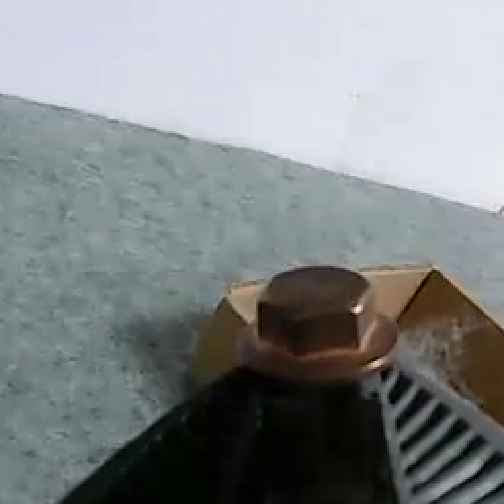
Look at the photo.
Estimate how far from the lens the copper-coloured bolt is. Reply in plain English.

Maybe 4.6 inches.

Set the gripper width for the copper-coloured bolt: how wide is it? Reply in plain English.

It's about 0.8 inches across.

